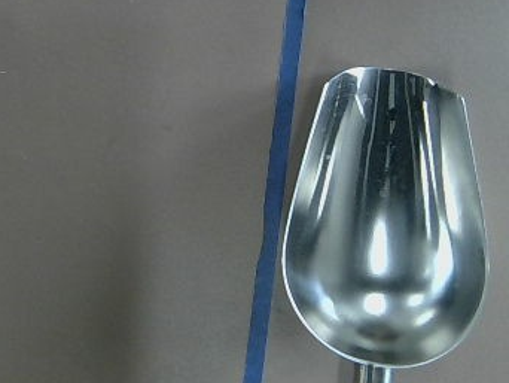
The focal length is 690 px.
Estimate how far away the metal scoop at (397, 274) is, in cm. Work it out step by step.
Real size ≈ 9.9 cm
Edges: (283, 274), (485, 274)
Apparent size = 485 − 283 = 202 px
Depth = focal length × real size ÷ apparent size = 690 × 9.9 ÷ 202 = 33.8 cm
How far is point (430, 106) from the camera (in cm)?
35.7
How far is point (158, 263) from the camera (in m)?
0.385
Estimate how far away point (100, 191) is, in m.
0.386
